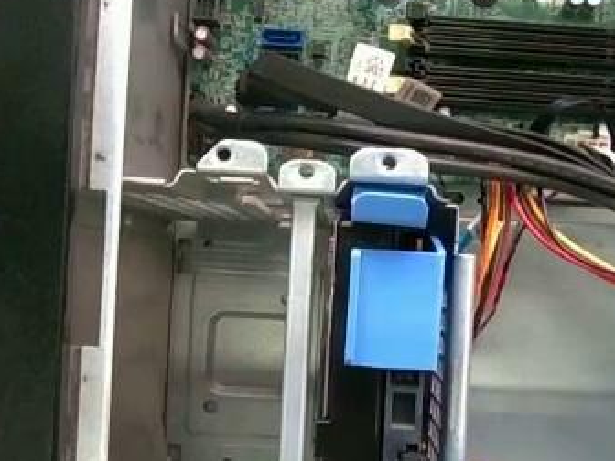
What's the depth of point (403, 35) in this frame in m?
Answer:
0.285
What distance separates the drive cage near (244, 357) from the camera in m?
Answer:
0.311
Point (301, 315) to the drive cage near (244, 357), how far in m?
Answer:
0.156
